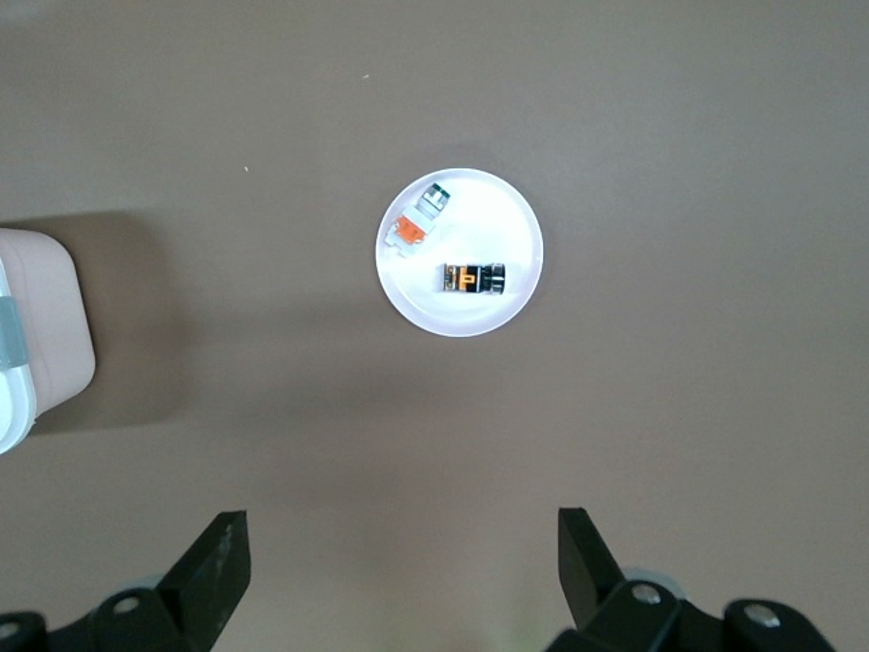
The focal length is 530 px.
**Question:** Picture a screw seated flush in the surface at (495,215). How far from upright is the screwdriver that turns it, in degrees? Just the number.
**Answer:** 6

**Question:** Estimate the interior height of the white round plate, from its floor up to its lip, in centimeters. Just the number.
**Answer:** 1.2

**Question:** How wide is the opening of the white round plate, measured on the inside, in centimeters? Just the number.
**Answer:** 17.3

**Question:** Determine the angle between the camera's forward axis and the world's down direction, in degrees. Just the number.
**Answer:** 10

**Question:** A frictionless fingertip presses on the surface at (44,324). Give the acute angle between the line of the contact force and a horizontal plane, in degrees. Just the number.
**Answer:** 11

